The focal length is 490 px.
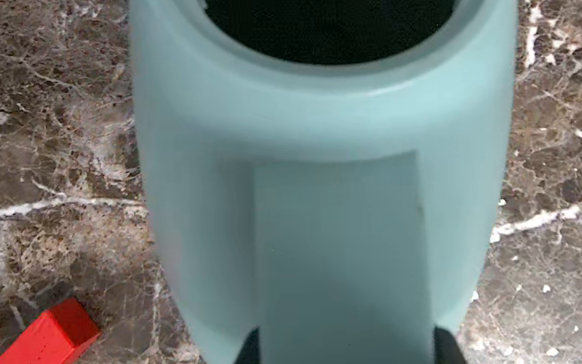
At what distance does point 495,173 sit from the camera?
85mm

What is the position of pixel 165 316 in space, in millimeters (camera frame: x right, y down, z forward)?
(-74, 73, 337)

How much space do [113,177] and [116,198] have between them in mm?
12

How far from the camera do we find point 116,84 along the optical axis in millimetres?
340

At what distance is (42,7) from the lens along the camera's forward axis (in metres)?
0.348

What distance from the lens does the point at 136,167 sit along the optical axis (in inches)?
13.32

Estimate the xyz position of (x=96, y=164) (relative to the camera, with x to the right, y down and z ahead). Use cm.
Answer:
(-12.4, -1.4, 34.3)

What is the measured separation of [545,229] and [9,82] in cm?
36.0

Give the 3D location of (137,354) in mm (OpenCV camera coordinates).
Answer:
(-90, 93, 341)

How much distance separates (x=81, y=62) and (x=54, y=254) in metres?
0.116

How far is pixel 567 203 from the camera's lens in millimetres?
289

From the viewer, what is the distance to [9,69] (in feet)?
1.158

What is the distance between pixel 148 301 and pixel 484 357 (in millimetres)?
207

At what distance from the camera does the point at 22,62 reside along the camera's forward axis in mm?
351

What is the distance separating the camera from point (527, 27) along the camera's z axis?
0.288 m

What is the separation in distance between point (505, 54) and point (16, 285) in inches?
14.04

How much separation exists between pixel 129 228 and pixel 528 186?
0.252m

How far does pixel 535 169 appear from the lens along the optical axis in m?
0.292
